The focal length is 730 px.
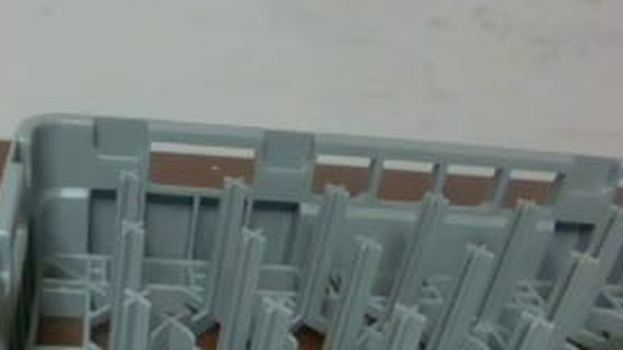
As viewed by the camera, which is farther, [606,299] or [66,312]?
[606,299]

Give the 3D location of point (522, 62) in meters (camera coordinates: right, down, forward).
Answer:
(0.171, -0.092, 0.673)

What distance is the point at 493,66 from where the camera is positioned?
2.190ft

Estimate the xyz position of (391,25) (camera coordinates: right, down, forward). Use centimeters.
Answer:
(6.0, -11.8, 62.7)

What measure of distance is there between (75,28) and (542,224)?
35.9cm

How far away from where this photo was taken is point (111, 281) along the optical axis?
393mm

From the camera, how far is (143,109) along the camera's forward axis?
1.968 feet

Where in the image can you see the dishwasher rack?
(396,296)

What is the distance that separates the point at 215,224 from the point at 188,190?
2.8 cm

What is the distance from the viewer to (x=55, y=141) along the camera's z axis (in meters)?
0.375

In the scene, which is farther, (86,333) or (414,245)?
(414,245)

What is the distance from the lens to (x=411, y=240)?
43.2 cm

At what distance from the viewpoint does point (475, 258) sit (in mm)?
386

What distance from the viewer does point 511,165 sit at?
463mm

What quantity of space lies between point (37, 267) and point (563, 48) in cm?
48.8

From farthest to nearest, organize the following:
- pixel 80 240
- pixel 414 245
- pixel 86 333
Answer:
pixel 414 245 > pixel 80 240 > pixel 86 333

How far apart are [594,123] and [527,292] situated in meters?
0.302

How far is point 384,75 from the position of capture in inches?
25.39
